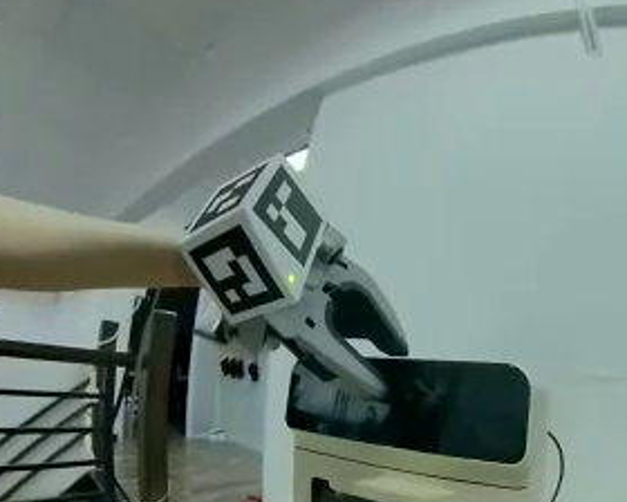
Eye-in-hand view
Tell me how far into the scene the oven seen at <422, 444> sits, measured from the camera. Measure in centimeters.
Roughly 22.9 centimeters.
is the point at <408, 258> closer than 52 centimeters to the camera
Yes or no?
No.
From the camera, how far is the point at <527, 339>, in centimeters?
Roughly 60.9 centimeters from the viewpoint.
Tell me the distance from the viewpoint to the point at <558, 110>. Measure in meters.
About 0.751 meters.
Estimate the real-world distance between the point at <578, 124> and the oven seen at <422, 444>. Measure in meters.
Estimated: 0.890 meters.
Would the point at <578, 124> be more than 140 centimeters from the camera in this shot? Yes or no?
No.
